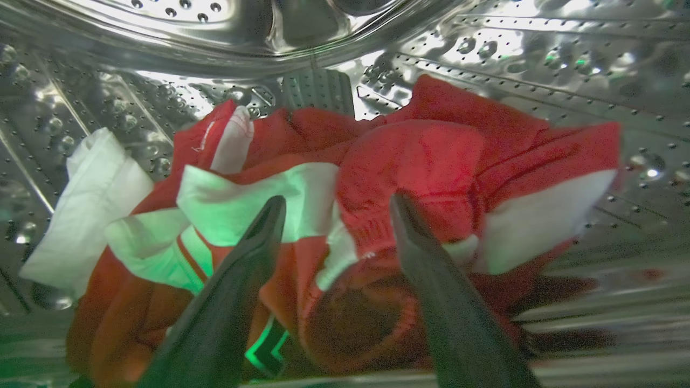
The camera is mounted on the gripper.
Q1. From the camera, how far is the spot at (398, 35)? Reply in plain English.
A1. The spot at (398, 35) has a depth from the camera of 274 mm.

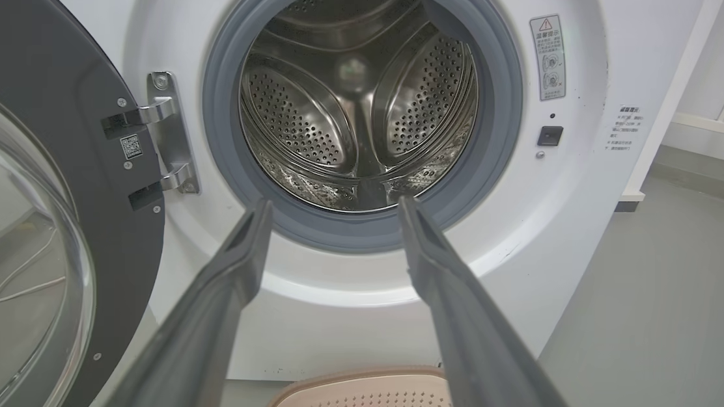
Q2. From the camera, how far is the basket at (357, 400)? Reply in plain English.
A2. The basket at (357, 400) has a depth from the camera of 487 mm.

